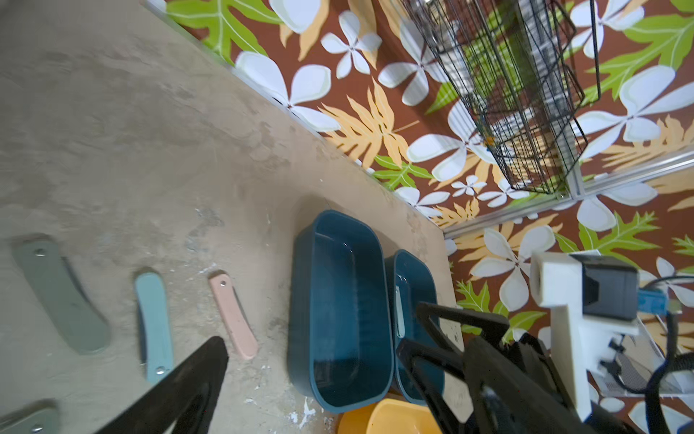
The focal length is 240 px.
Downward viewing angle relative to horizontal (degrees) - 38 degrees
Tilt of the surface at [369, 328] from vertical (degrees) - 7 degrees
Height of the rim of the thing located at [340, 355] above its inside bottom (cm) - 6.3 cm
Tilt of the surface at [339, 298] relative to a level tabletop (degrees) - 2 degrees
